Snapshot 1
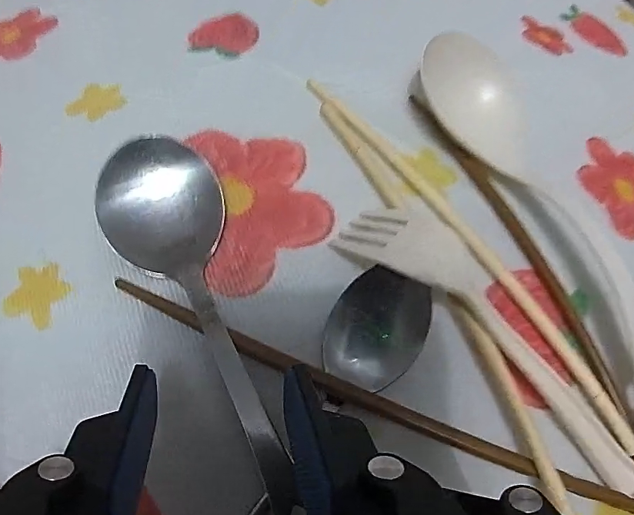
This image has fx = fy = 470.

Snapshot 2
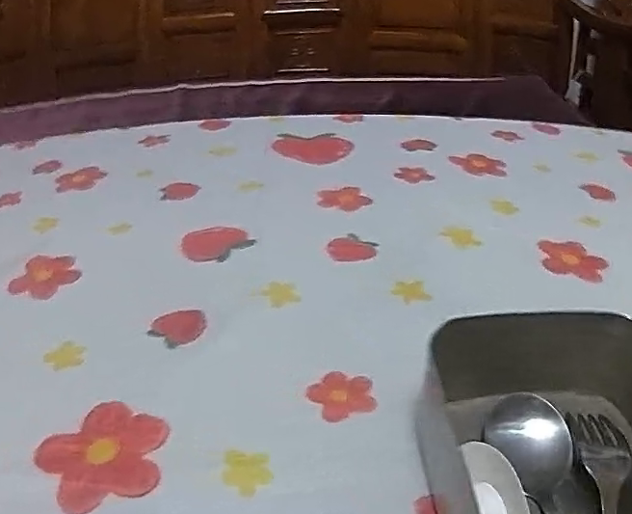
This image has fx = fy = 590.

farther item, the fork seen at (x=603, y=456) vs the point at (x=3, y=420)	the point at (x=3, y=420)
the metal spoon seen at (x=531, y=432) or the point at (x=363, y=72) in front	the metal spoon seen at (x=531, y=432)
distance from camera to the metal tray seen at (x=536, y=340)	27.0 centimeters
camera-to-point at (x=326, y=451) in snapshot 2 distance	26.4 centimeters
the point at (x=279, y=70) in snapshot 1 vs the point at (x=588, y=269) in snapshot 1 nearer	the point at (x=588, y=269) in snapshot 1
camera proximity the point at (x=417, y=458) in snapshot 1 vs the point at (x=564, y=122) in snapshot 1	the point at (x=417, y=458) in snapshot 1
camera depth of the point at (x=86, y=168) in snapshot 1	16.6 centimeters
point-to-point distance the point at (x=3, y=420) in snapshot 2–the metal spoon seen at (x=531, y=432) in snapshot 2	26.8 centimeters
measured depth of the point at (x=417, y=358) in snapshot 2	32.0 centimeters
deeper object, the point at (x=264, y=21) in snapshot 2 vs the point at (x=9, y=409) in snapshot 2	the point at (x=264, y=21) in snapshot 2
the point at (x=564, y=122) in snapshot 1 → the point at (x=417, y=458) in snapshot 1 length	17.0 centimeters
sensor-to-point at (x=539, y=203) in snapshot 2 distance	48.5 centimeters
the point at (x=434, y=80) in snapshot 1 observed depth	17.1 centimeters
